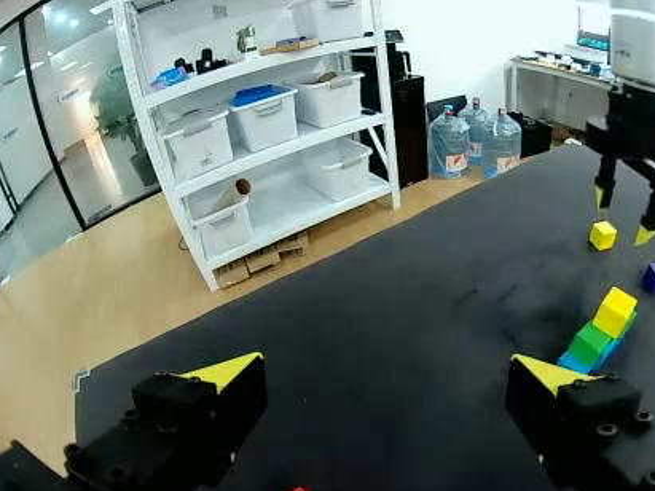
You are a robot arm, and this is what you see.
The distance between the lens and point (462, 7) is 74.4 in.
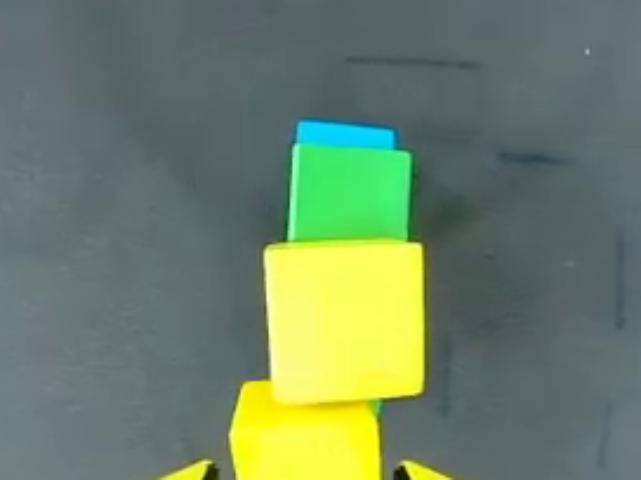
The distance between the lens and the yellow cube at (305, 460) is 3.6 in.
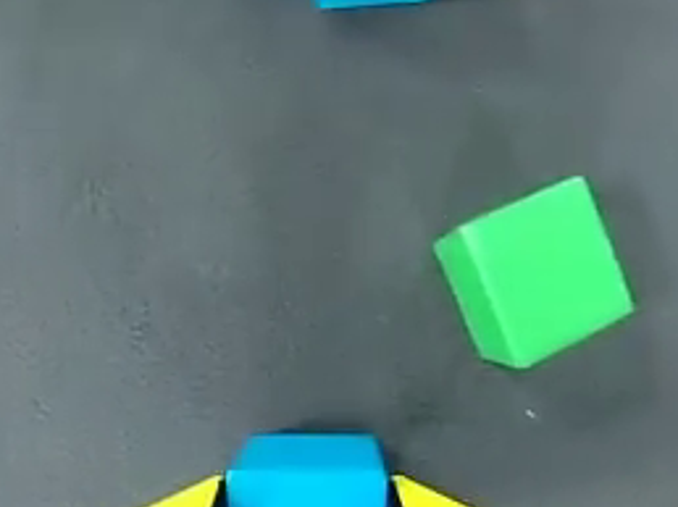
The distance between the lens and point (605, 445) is 5.0 in.
